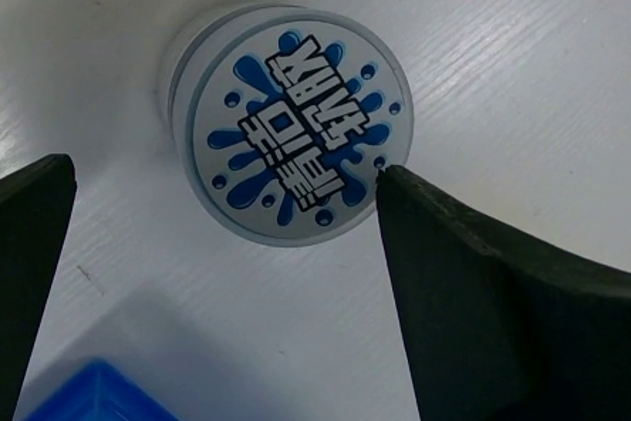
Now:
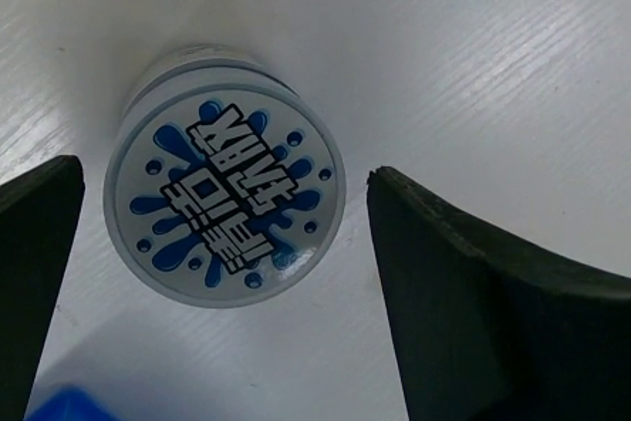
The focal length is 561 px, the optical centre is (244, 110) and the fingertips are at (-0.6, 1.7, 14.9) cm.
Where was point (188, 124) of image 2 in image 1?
[267, 55]
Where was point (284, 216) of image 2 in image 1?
[355, 151]
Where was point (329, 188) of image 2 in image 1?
[398, 122]
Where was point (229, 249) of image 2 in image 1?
[302, 185]
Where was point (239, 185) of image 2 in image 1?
[314, 119]
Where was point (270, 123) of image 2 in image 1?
[346, 55]
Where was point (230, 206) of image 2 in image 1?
[305, 141]
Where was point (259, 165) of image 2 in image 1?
[333, 98]
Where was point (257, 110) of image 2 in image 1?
[334, 42]
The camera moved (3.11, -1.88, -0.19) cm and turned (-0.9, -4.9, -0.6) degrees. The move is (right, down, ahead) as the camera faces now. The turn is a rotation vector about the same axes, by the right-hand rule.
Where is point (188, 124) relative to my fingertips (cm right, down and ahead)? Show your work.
Match in image 1: (267, 55)
Lens distortion: small
Corrected for the turn = (267, 55) rotated by (0.9, 4.9, 0.6) degrees = (316, 46)
Disparity in x = 316 - 188 = 128 px
Pixels from centre = 316 - 244 = 72 px
Depth = (focal length · move right - pixels from centre · move ahead) / disparity = (561 · 3.11 - 72 · (-0.19)) / 128 = (1744.71 - (-13.68)) / 128 = 1758.39 / 128 = 13.7 cm
Right of the camera = (x - centre x) · depth / focal length = (188 - 244) · 13.7 / 561 = -1.4 cm
Down from the camera = (y - centre y) · depth / focal length = (124 - 110) · 13.7 / 561 = 0.3 cm
From the fingertips = (right, down, depth) - fingertips = (-1.4, 0.3, 13.7) - (-0.6, 1.7, 14.9) = (-0.8, -1.4, -1.2) cm
Between the fingers? no
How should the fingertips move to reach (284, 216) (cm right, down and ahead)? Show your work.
Match in image 1: (355, 151)
Lens distortion: small
Corrected for the turn = (355, 151) rotated by (0.9, 4.9, 0.6) degrees = (405, 144)
Disparity in x = 405 - 284 = 121 px
Pixels from centre = 405 - 244 = 161 px
Depth = (focal length · move right - pixels from centre · move ahead) / disparity = (561 · 3.11 - 161 · (-0.19)) / 121 = (1744.71 - (-30.59)) / 121 = 1775.3 / 121 = 14.7 cm
Right of the camera = (x - centre x) · depth / focal length = (284 - 244) · 14.7 / 561 = 1.0 cm
Down from the camera = (y - centre y) · depth / focal length = (216 - 110) · 14.7 / 561 = 2.8 cm
From the fingertips = (right, down, depth) - fingertips = (1.0, 2.8, 14.7) - (-0.6, 1.7, 14.9) = (1.6, 1.1, -0.2) cm
Between the fingers? yes
